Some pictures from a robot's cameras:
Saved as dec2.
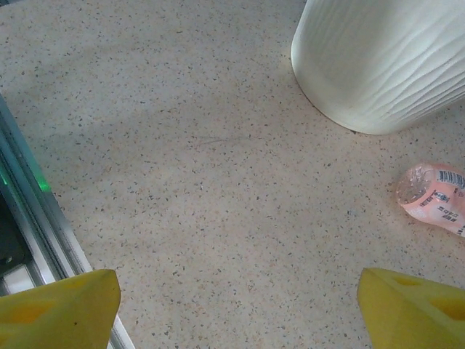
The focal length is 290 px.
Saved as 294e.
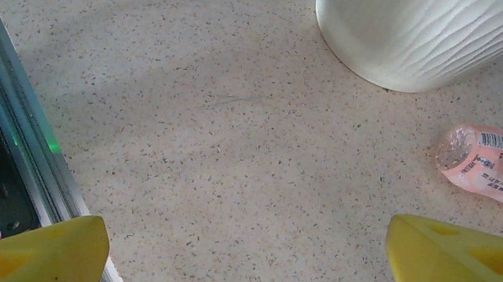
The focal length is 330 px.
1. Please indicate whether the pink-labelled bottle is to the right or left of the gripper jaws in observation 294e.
Right
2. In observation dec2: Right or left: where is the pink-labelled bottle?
Right
